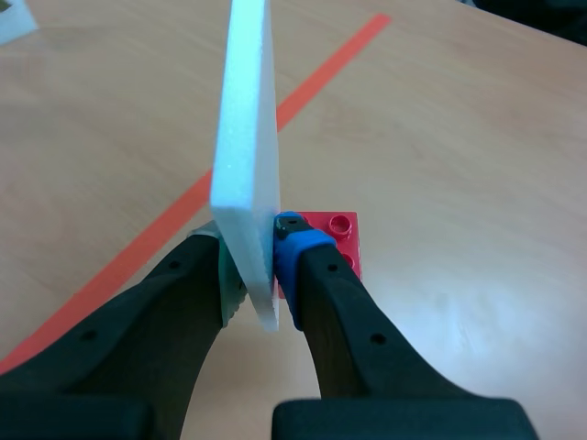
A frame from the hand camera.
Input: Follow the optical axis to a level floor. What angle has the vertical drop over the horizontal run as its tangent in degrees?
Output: 58
